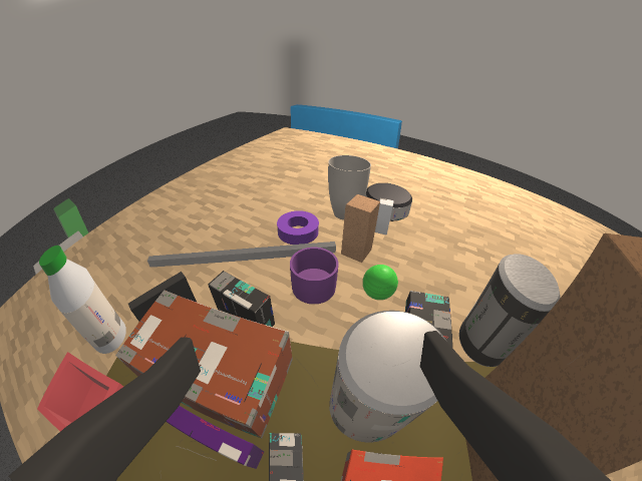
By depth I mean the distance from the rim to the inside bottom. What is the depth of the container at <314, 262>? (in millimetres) About 34 mm
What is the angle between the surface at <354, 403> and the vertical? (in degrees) About 0 degrees
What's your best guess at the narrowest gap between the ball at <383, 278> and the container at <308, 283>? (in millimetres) About 31 mm
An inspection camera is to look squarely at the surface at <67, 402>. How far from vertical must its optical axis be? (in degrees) About 90 degrees
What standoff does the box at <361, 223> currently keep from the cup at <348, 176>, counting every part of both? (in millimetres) About 45 mm
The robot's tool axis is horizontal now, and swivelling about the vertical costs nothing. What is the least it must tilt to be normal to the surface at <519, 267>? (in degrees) About 90 degrees
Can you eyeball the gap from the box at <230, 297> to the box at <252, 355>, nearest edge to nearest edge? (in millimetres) About 13 mm
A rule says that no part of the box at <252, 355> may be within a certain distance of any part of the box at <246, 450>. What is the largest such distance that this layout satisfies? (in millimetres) About 7 mm
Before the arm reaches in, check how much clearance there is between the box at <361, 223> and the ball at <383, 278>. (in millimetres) About 36 mm
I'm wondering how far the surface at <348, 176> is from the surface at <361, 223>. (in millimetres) About 90 mm
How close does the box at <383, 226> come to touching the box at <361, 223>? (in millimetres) About 42 mm
